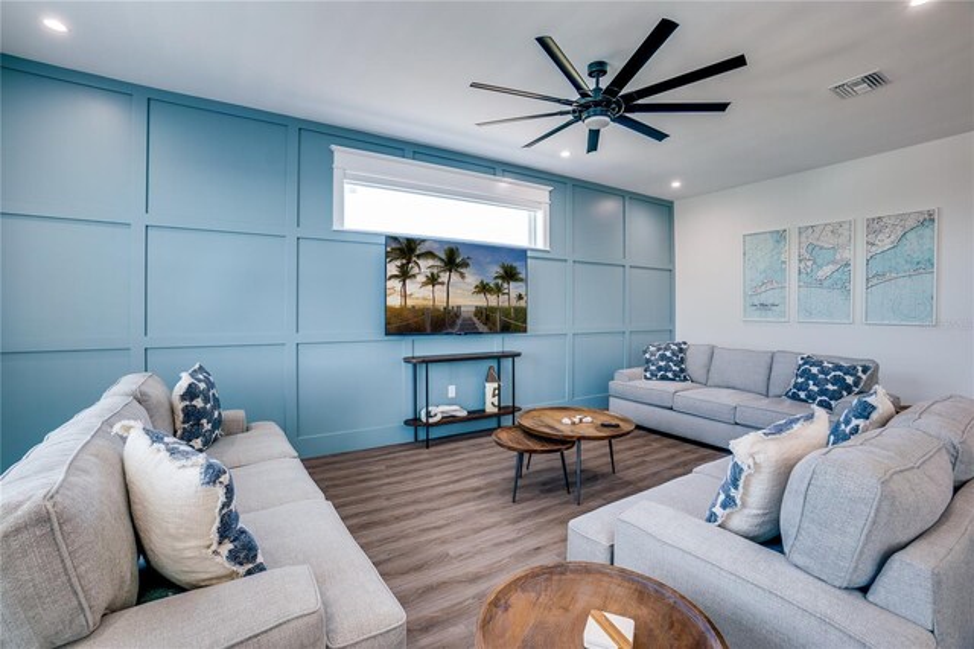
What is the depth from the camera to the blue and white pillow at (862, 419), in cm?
170.3
